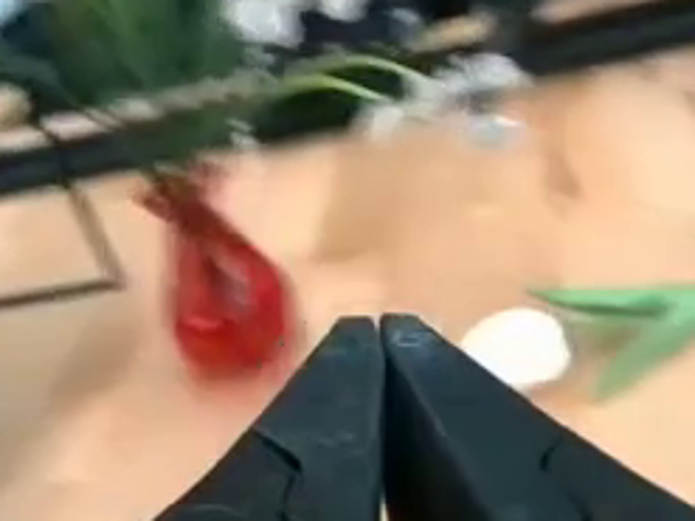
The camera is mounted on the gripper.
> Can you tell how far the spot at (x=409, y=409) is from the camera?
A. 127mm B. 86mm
B.
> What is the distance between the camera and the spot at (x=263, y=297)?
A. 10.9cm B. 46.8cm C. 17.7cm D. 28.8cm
B.
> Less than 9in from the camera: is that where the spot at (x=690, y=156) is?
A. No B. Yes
A.
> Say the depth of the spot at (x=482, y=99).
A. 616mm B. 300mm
B.
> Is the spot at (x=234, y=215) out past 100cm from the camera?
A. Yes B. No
B.
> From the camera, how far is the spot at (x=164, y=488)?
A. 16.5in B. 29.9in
A.
